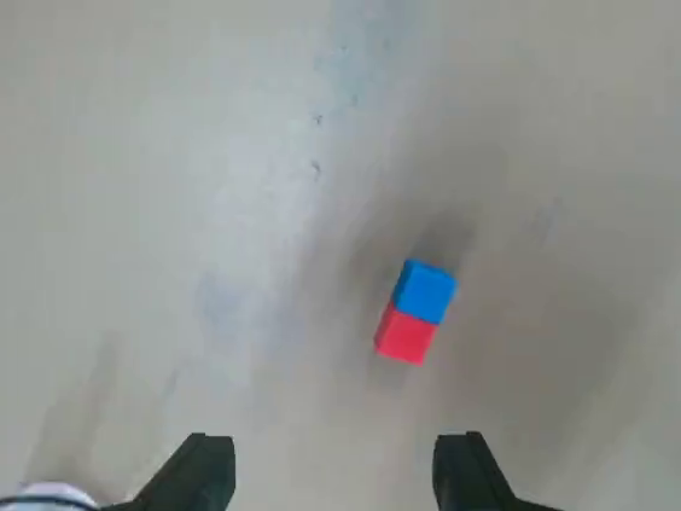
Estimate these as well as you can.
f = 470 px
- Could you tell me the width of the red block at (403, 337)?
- 40 mm
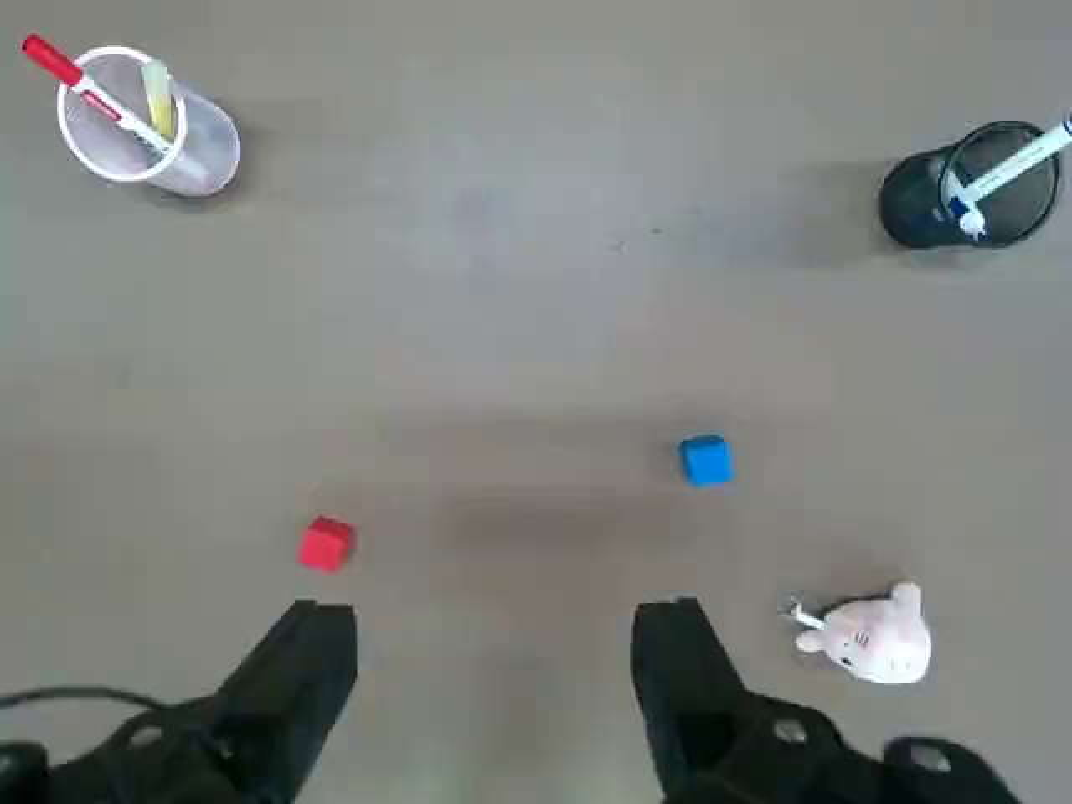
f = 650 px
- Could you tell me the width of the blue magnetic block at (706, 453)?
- 41 mm
